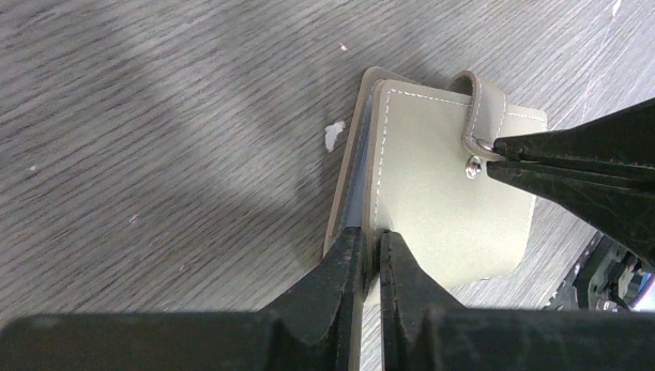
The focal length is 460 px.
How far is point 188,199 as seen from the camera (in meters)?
0.12

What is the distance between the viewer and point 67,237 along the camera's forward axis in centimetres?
10.9

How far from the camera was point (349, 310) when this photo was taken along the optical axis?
8.8cm

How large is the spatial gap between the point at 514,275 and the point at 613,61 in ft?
0.50

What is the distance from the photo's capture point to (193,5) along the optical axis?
11.4 cm

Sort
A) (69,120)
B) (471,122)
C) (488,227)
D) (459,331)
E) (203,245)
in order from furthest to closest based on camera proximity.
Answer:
(488,227), (471,122), (203,245), (69,120), (459,331)

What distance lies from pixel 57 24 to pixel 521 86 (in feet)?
0.61

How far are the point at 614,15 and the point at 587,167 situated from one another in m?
0.21

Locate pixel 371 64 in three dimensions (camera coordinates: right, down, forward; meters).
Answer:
(0.015, -0.040, 0.152)

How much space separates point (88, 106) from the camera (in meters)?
0.10

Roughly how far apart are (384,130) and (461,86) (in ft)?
0.17

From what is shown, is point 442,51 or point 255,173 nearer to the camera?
point 255,173

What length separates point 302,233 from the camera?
14.9 cm

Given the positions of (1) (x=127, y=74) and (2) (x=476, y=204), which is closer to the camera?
(1) (x=127, y=74)

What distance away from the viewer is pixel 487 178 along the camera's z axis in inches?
6.77

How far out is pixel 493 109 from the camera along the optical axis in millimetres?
165

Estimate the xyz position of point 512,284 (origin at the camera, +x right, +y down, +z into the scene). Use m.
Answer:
(0.104, 0.056, 0.250)

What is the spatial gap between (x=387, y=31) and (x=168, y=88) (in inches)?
2.96

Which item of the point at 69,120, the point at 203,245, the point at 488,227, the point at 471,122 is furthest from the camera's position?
the point at 488,227

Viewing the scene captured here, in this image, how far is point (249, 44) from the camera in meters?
0.12

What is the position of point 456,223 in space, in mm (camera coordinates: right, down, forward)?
(48, 14, 169)

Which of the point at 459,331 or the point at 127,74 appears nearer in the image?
the point at 459,331

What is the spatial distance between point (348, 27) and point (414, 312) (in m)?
0.10
